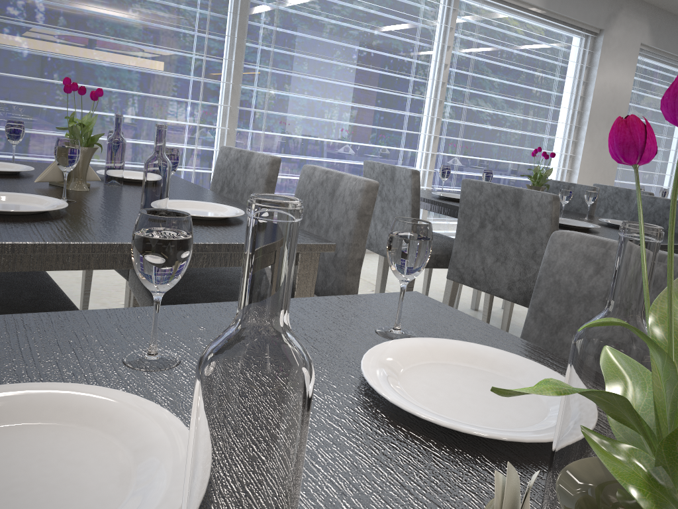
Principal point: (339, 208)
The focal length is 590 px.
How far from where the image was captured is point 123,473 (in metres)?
0.37

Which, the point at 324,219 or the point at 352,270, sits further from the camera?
the point at 324,219

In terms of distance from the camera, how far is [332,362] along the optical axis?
591 millimetres

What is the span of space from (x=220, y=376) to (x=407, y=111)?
175 inches

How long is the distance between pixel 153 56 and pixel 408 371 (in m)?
3.28

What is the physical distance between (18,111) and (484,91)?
3.52 m

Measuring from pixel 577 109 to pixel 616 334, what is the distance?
5.77 meters

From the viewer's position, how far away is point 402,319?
762mm

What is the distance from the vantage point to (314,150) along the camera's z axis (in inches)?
164

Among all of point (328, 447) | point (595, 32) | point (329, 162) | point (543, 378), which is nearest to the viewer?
point (328, 447)

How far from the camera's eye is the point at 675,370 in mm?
191

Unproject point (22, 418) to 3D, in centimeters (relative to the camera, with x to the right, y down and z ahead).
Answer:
(-22, 15, 41)

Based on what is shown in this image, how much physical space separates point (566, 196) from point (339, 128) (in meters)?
2.24

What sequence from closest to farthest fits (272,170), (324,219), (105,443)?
1. (105,443)
2. (324,219)
3. (272,170)

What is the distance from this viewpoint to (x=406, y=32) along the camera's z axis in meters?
4.43

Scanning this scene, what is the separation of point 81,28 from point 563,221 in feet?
8.83

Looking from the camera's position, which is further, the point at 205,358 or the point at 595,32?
the point at 595,32

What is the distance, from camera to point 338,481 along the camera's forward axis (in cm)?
39

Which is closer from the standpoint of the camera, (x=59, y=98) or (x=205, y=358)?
(x=205, y=358)

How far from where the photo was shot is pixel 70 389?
438 mm

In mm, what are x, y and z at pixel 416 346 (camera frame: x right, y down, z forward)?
(83, 149, 633)

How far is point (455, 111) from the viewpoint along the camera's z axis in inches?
191

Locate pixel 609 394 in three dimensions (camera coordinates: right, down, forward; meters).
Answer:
(0.10, 0.07, 0.21)
